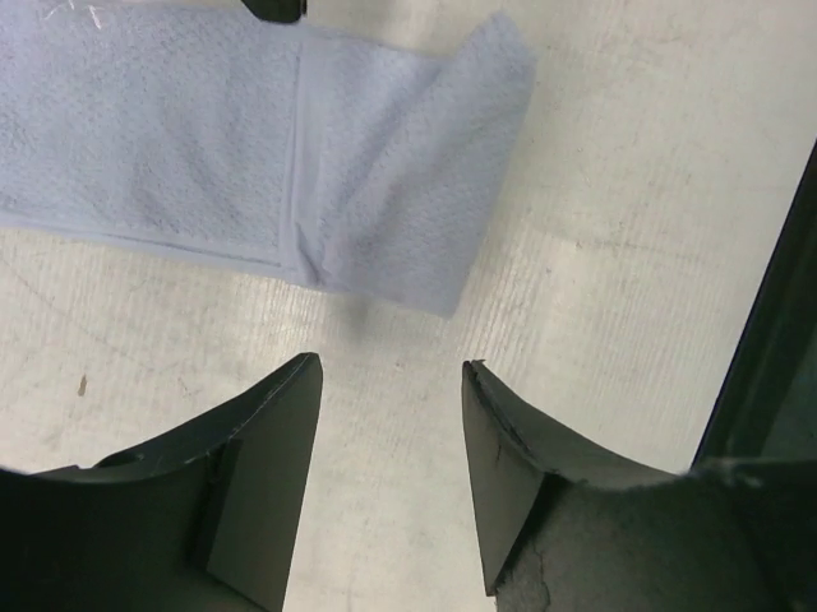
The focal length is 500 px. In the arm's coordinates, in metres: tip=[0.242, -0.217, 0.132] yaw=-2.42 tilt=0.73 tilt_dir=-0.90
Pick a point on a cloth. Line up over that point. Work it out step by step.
Cloth: at (308, 156)
Spot straight below the gripper: (389, 308)
Error right in the picture ≈ -0.040 m
Error up in the picture ≈ 0.078 m
Picture right, in the arm's axes = (cos(yaw), sin(yaw)) = (cos(-2.42), sin(-2.42)) = (-0.751, -0.661)
Picture up, in the arm's axes = (-sin(yaw), cos(yaw)) = (0.661, -0.751)
Move = error right * picture right + error up * picture up = -0.040 * (-0.751, -0.661) + 0.078 * (0.661, -0.751) = (0.082, -0.032) m
New position = tip + move = (0.242, -0.217) + (0.082, -0.032) = (0.324, -0.249) m
Distance to move = sqrt(0.082^2 + (-0.032)^2) = 0.088 m
Lined up before moving (within 0.02 m)? 0.088 >= 0.02, so no
